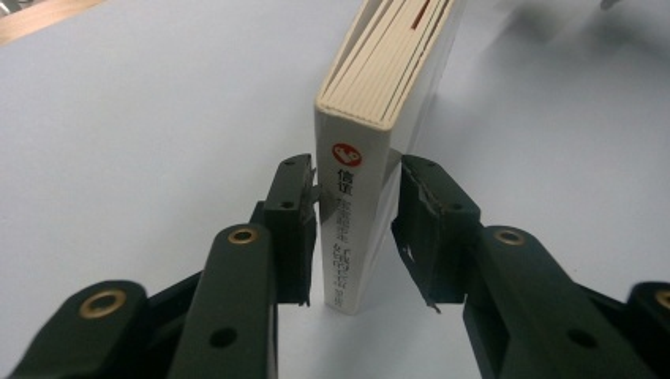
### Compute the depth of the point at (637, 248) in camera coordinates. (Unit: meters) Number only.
0.187

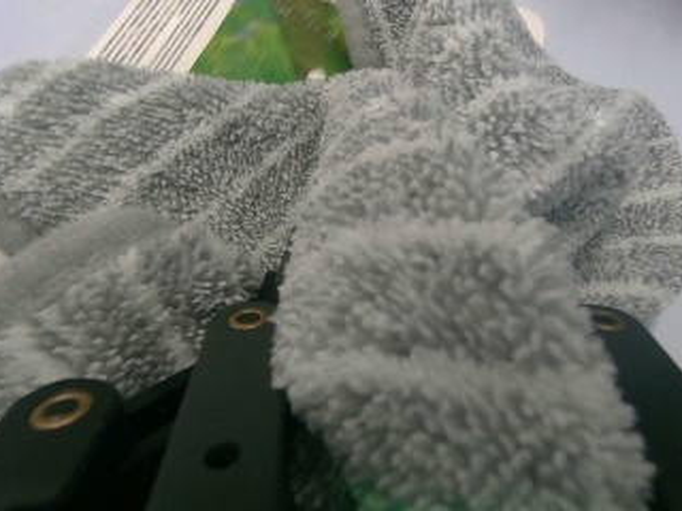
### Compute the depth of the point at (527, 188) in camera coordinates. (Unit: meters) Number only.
0.095

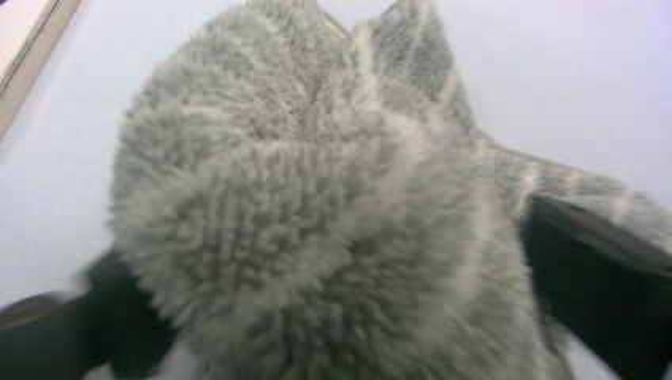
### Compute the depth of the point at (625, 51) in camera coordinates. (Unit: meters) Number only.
0.161

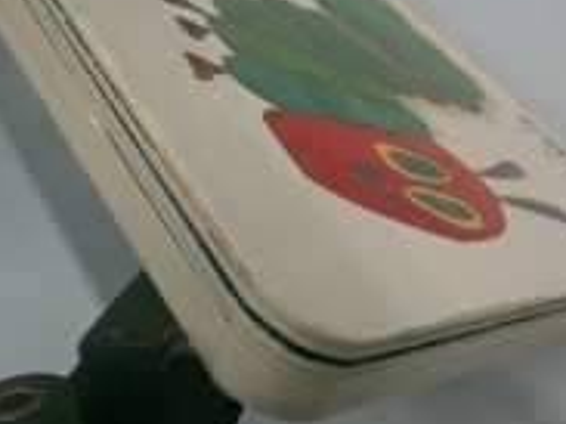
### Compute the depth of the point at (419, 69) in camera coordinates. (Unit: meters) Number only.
0.164

